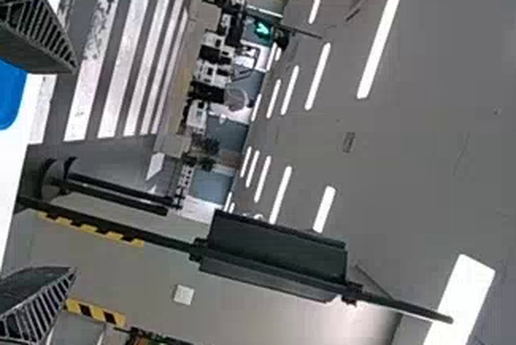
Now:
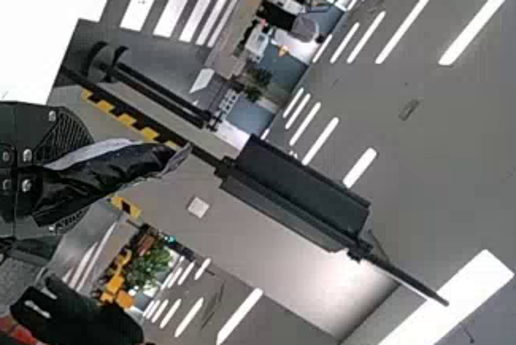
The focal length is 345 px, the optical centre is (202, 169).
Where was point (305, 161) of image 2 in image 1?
[273, 215]
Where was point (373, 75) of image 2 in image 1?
[307, 120]
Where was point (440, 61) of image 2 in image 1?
[358, 94]
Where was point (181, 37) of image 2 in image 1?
[125, 132]
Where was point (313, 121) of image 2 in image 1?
[269, 174]
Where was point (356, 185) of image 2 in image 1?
[326, 226]
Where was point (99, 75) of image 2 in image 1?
[53, 191]
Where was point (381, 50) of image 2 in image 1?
[307, 97]
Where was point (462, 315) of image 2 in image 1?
[469, 327]
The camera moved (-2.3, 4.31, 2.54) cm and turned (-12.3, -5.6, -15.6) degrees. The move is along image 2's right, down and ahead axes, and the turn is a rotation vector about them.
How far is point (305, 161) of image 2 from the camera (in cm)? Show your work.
Match in image 1: (273, 215)
Lens distortion: small
With the camera's turn undone = (273, 215) rotated by (12.3, 5.6, 15.6) degrees = (302, 164)
Shift in x = 302 - 305 = -3 px, too small to triangulate
Depth by eye ≈ 628.0 cm
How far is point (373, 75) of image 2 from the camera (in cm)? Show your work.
Match in image 1: (307, 120)
Lens distortion: small
With the camera's turn undone = (307, 120) rotated by (12.3, 5.6, 15.6) degrees = (372, 77)
Shift in y = 77 - 75 = 2 px, too small to triangulate
Depth by eye ≈ 554.7 cm
